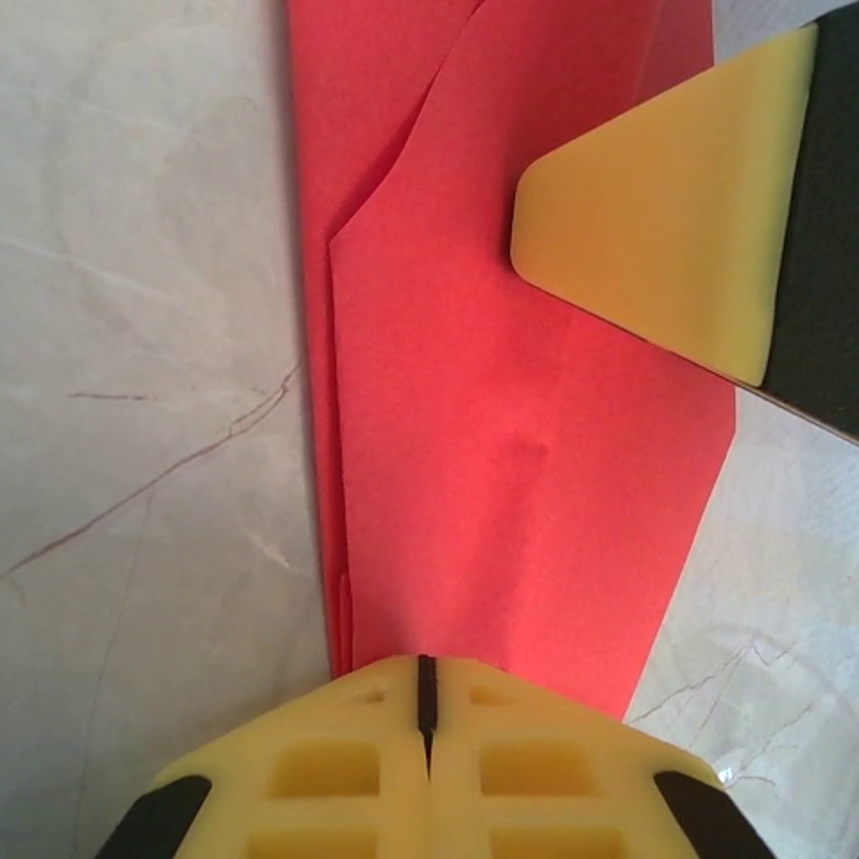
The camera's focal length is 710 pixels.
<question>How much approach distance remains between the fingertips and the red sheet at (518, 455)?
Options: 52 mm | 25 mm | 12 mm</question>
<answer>25 mm</answer>
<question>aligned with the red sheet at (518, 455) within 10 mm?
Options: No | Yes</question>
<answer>No</answer>
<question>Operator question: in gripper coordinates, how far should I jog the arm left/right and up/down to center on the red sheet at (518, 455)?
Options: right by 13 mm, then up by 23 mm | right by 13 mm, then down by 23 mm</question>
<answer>right by 13 mm, then up by 23 mm</answer>
